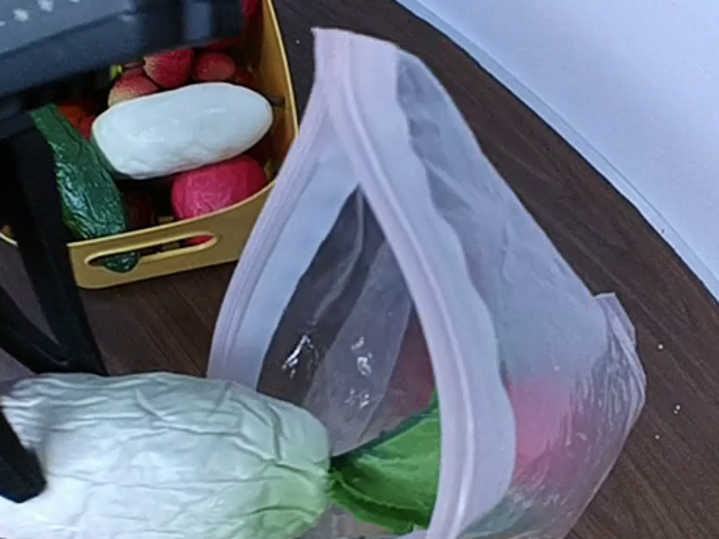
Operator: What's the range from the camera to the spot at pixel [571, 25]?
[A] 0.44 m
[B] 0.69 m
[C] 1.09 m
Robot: [A]
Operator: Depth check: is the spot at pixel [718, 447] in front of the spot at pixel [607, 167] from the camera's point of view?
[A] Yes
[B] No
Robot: [A]
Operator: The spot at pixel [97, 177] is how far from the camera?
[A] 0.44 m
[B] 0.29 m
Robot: [B]
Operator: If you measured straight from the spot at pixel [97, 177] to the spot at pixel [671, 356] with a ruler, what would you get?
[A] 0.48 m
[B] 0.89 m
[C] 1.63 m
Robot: [A]
